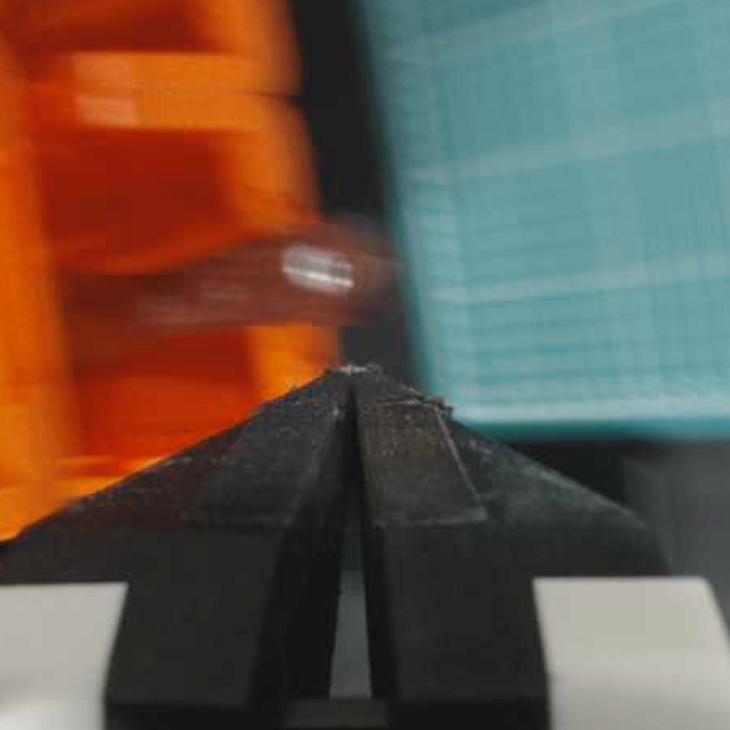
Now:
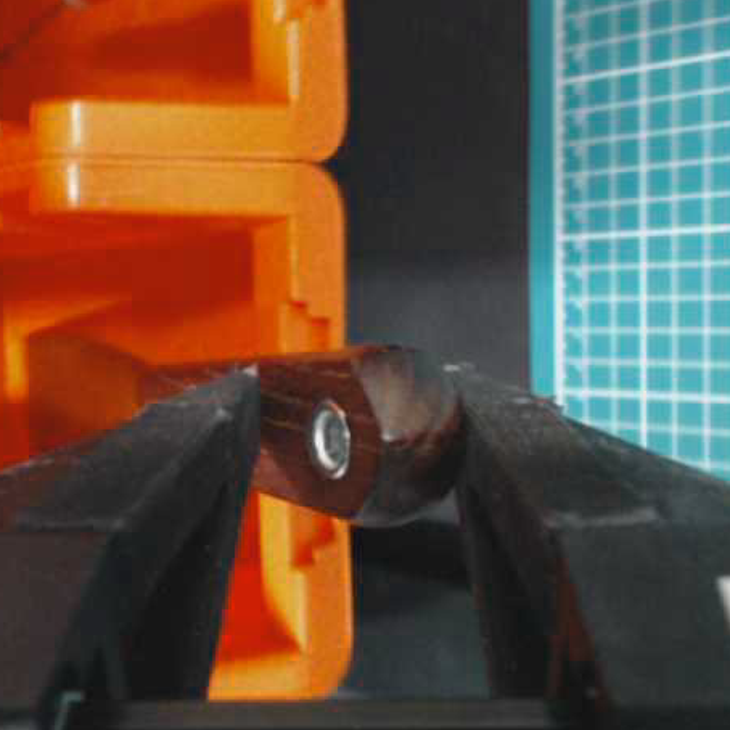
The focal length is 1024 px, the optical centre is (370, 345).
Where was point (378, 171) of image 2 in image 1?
hidden
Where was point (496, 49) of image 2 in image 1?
[363, 38]
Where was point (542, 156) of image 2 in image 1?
[407, 117]
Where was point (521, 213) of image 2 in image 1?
[395, 162]
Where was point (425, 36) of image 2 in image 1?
[305, 33]
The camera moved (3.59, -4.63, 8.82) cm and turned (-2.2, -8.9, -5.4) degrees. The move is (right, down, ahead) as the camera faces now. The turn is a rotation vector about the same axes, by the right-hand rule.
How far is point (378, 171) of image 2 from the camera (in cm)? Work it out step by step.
Match in image 1: hidden, so can't triangulate
Estimated depth ≈ 37.8 cm
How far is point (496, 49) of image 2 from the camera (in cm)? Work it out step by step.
Match in image 1: (363, 38)
Lens distortion: small
Corrected for the turn = (363, 38) rotated by (2.2, 8.9, 5.4) degrees = (556, -1)
Shift in x = 556 - 496 = 60 px
Pixels from centre = 556 - 370 = 186 px
Depth = (focal length · move right - pixels from centre · move ahead) / shift = (1024 · 3.59 - 186 · 8.82) / 60 = (3676.16 - 1640.52) / 60 = 2035.64 / 60 = 33.9 cm
